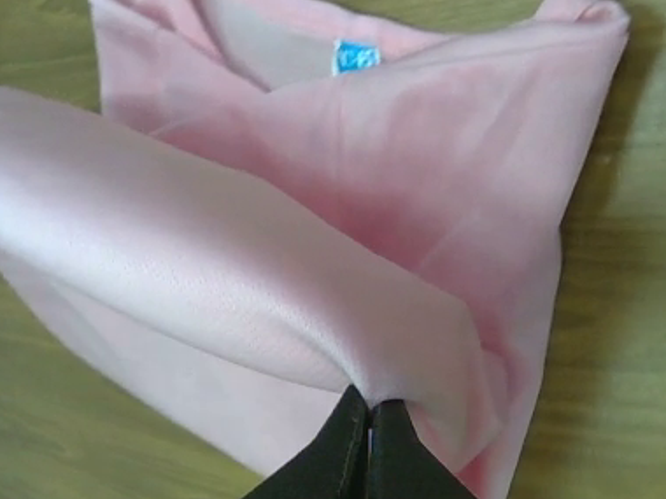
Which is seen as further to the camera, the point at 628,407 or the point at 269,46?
the point at 269,46

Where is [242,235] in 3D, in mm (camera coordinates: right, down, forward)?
(-23, -3, 179)

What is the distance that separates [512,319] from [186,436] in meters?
0.243

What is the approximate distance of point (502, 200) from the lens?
224 mm

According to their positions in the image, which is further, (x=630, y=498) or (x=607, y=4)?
(x=630, y=498)

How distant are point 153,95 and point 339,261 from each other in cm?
18.9

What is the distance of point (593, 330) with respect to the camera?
0.730 ft

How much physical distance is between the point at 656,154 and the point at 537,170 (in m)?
0.036

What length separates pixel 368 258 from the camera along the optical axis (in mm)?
185

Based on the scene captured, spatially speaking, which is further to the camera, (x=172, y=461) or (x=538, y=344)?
(x=172, y=461)

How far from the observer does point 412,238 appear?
0.810 feet

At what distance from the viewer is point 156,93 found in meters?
0.329

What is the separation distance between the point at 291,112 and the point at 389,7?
56 mm

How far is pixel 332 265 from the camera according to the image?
0.572 ft

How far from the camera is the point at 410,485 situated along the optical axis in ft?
0.284

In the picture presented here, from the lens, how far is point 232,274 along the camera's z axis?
0.165 m

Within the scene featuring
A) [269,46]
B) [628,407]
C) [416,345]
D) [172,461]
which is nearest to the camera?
[416,345]

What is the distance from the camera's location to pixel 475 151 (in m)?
0.228

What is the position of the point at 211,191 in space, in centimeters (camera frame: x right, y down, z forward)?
(-3.5, -1.6, 20.6)

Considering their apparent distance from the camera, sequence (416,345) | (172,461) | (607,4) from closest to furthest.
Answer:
(416,345) < (607,4) < (172,461)

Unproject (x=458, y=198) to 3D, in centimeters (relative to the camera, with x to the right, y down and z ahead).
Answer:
(4.3, -1.7, 23.5)

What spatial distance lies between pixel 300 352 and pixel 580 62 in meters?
0.121

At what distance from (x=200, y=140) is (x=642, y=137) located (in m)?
0.182
